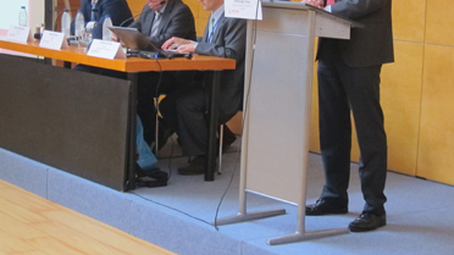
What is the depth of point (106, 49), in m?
3.479
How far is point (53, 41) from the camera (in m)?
3.910
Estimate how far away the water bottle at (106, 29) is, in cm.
400.8
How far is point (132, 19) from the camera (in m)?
4.557
